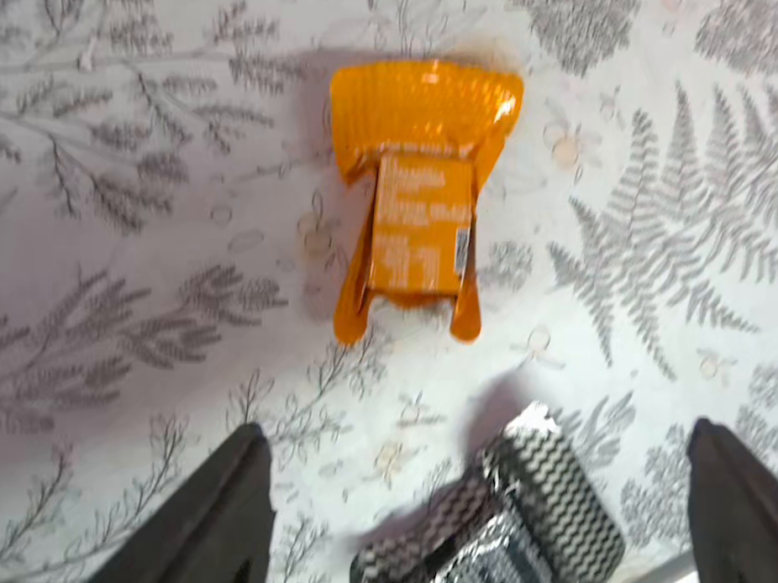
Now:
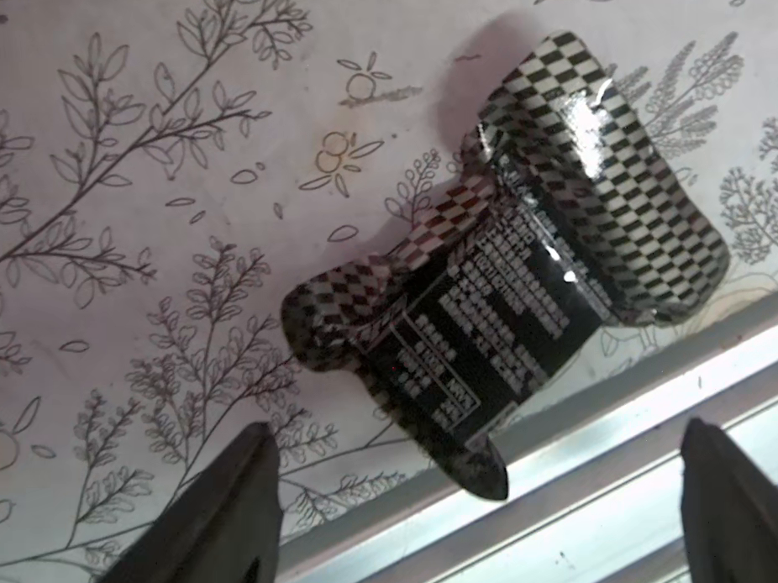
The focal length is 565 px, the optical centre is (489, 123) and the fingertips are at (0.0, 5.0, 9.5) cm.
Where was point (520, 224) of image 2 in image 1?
[502, 520]
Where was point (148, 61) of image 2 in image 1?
[284, 390]
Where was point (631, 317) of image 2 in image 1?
out of view
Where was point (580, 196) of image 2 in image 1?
[538, 502]
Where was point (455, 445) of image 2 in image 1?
out of view
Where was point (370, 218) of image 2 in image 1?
[403, 503]
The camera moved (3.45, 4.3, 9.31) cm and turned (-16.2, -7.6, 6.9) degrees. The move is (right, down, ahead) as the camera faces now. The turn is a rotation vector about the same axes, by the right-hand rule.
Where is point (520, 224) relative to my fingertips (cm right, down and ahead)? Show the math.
Same point in image 1: (502, 520)
Lens distortion: small, but non-square pixels can throw off triangulation
Depth by eye ~ 10.9 cm
Right of the camera = (x - centre x) * depth / focal length = (520 - 489) * 10.9 / 565 = 0.6 cm
Down from the camera = (y - centre y) * depth / focal length = (224 - 123) * 10.9 / 565 = 1.9 cm
From the fingertips = (right, down, depth) - fingertips = (0.6, 1.9, 10.9) - (0.0, 5.0, 9.5) = (0.6, -3.1, 1.4) cm
Is that point where the fingertips would close? no
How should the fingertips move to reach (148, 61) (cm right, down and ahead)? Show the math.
Same point in image 1: (284, 390)
Lens distortion: small
With the camera's turn undone = (284, 390) rotated by (16.2, 7.6, -6.9) degrees = (400, 223)
Parallax in x = 400 - 148 = 252 px
Pixels from centre = 400 - 489 = -89 px
Depth = (focal length * move right - pixels from centre * move ahead) / parallax = (565 * 3.45 - (-89) * 9.31) / 252 = (1949.25 - (-828.59)) / 252 = 2777.84 / 252 = 11.0 cm
Right of the camera = (x - centre x) * depth / focal length = (148 - 489) * 11.0 / 565 = -6.6 cm
Down from the camera = (y - centre y) * depth / focal length = (61 - 123) * 11.0 / 565 = -1.2 cm
From the fingertips = (right, down, depth) - fingertips = (-6.6, -1.2, 11.0) - (0.0, 5.0, 9.5) = (-6.6, -6.2, 1.5) cm
Is that point where the fingertips would close? no
